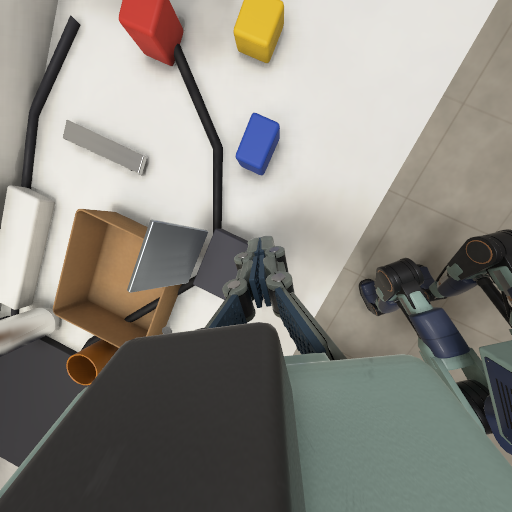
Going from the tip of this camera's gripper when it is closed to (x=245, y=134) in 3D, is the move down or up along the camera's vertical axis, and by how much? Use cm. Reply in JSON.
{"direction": "up", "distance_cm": 15.5}

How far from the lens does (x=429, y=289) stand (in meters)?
0.88

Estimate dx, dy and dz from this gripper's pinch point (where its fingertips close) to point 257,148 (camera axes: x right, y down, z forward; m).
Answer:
(-0.004, -0.138, 0.066)

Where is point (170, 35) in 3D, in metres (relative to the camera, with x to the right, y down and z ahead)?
(-0.113, -0.291, 0.245)

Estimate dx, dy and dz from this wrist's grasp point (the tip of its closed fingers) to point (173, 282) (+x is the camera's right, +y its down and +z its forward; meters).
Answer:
(-0.110, 0.033, 0.062)

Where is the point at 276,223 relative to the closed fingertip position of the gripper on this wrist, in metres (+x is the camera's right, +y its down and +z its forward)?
(0.026, -0.051, 0.117)

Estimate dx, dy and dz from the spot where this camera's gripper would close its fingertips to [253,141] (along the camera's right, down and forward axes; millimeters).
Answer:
(-9, -146, 65)

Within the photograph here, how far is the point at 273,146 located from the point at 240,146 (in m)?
0.04

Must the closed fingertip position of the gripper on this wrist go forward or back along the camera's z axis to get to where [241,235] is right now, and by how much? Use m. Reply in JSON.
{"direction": "forward", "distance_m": 0.126}

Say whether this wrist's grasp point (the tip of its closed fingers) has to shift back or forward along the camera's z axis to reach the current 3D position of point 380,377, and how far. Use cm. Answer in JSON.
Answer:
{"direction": "back", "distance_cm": 13.3}

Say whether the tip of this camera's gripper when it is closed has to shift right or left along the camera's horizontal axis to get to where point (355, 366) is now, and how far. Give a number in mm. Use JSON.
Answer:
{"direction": "right", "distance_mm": 17}

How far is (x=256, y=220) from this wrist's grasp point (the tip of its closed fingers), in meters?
0.13

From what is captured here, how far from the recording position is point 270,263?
0.13m

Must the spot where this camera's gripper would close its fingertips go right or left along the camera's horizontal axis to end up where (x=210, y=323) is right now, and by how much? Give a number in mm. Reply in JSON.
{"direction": "left", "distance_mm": 28}

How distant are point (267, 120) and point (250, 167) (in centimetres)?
5.7

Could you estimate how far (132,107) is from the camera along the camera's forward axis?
0.29m

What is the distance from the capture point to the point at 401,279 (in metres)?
0.59

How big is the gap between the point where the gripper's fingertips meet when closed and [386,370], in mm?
136

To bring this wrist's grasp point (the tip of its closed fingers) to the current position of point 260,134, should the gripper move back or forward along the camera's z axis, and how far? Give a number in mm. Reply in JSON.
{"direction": "forward", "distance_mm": 63}

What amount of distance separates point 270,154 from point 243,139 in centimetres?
4.1
